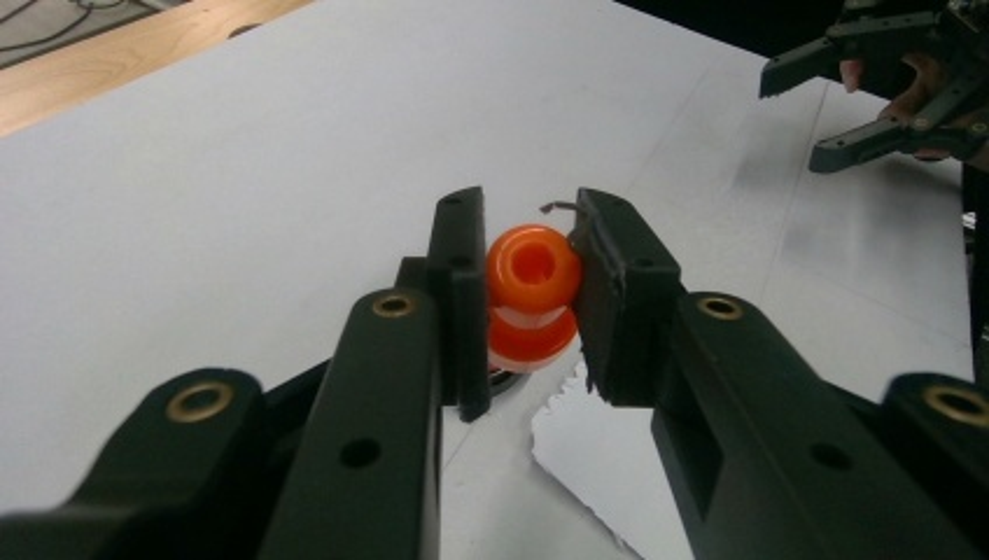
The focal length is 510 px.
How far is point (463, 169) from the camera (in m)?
0.303
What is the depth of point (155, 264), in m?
0.233
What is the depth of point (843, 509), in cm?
4.6
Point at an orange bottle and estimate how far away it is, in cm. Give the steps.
Pixel: (532, 262)
Endpoints: (534, 225), (534, 369)
Size in the image = 369 - 225 = 144 px
Actual size ≈ 3.3 cm
Distance = focal length × actual size / size in the image = 510 × 3.3 / 144 = 11.7 cm
